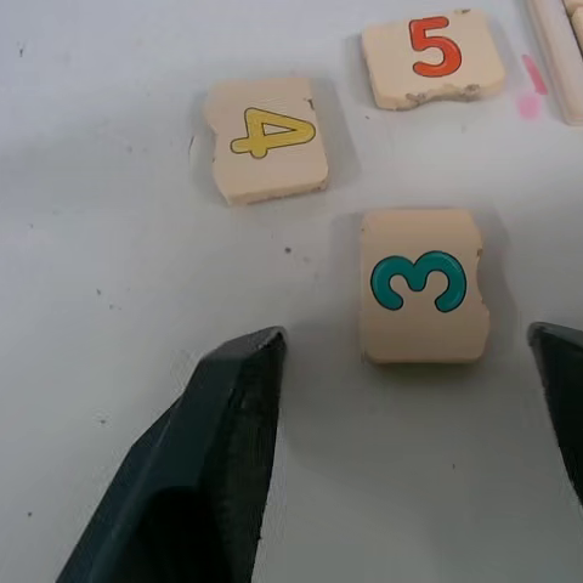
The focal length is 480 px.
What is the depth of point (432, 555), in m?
0.092
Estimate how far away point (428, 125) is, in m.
0.129
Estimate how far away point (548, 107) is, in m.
0.132
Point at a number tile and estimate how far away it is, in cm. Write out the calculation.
Location: (271, 157)
Endpoints: (215, 146), (317, 127)
Apparent span = √((317 - 215)² + (146 - 127)²) = 104 px
Real span ≈ 2.6 cm
Distance = focal length · real span / apparent span = 480 · 2.6 / 104 = 12.0 cm
